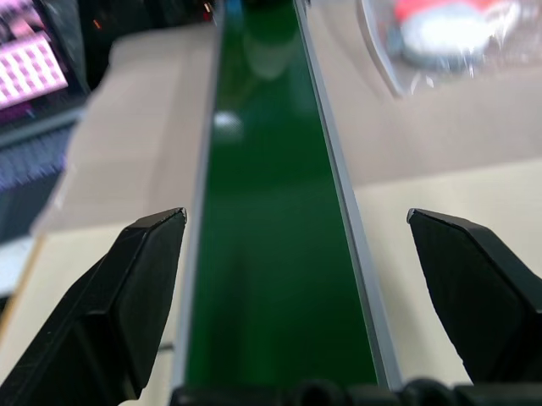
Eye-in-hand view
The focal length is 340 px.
farther one between pixel column 374, row 357 and pixel column 362, row 68: pixel column 362, row 68
camera-nearest of pixel column 291, row 230 and pixel column 360, row 359: pixel column 360, row 359
nearer the camera, pixel column 432, row 43 or pixel column 28, row 57: pixel column 432, row 43
depth at pixel column 456, row 70: 0.324 metres
